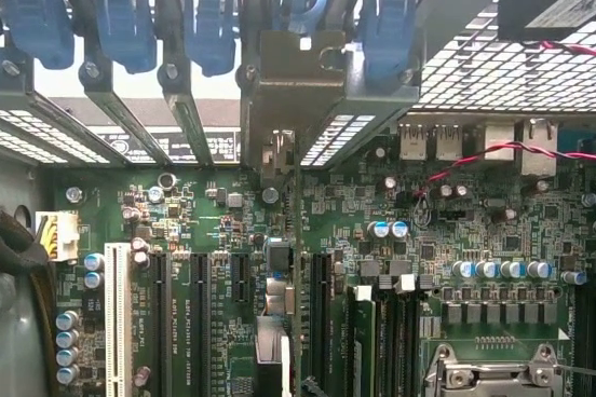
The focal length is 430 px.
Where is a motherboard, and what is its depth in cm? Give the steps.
Location: (433, 311)
Edge pixels: (58, 278), (574, 320)
Span in pixels = √((574 - 58)² + (320 - 278)²) = 518 px
Actual span ≈ 27.4 cm
Distance = focal length × actual span / span in pixels = 430 × 27.4 / 518 = 22.7 cm
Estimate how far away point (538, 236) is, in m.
0.22
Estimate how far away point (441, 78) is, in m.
0.15
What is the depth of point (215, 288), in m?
0.22
